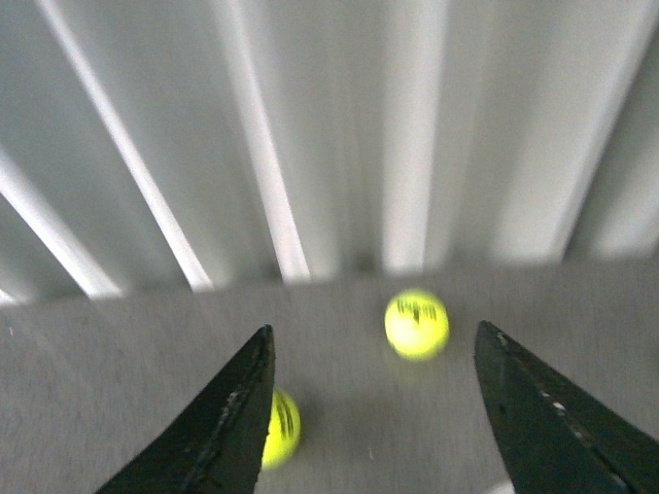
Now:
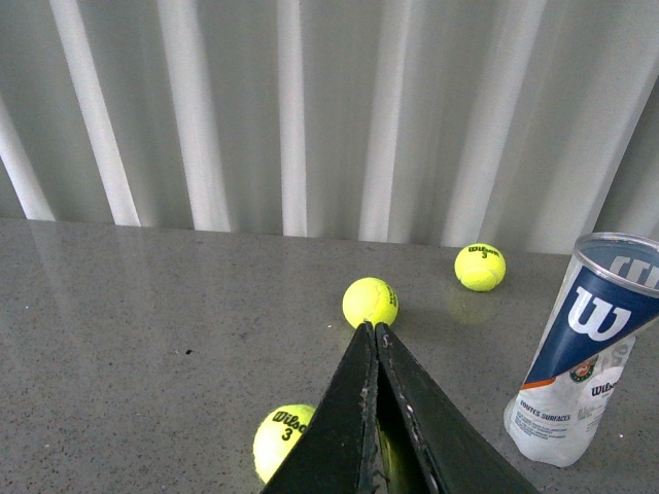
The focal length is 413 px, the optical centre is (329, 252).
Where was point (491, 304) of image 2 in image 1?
[433, 373]
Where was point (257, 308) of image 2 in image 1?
[138, 429]
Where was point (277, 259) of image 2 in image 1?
[174, 333]
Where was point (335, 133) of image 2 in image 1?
[206, 172]
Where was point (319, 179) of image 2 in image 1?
[205, 228]
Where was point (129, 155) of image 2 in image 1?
out of view
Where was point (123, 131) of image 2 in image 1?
out of view
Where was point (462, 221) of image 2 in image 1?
[400, 248]
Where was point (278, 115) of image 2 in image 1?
[124, 162]
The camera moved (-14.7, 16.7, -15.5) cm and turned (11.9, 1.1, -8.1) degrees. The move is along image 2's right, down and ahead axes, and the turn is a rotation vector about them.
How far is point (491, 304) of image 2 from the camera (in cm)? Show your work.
Match in image 1: (433, 373)
Lens distortion: small
Corrected for the turn = (433, 373) rotated by (-11.9, -1.1, 8.1) degrees = (408, 487)
Disparity in y = 487 − 304 = 183 px
Pixels from centre = 487 − 252 = 235 px
Depth = (focal length × move down − pixels from centre × move ahead) ÷ disparity = (413 × 16.7 − 235 × (-15.5)) ÷ 183 = (6897.1 − (-3642.5)) ÷ 183 = 10539.6 ÷ 183 = 57.6 cm
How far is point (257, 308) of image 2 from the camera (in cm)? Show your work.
Match in image 1: (138, 429)
Lens distortion: small
Corrected for the turn = (138, 429) rotated by (-11.9, -1.1, 8.1) degrees = (73, 510)
Disparity in y = 510 − 308 = 202 px
Pixels from centre = 510 − 252 = 258 px
Depth = (focal length × move down − pixels from centre × move ahead) ÷ disparity = (413 × 16.7 − 258 × (-15.5)) ÷ 202 = (6897.1 − (-3999)) ÷ 202 = 10896.1 ÷ 202 = 53.9 cm
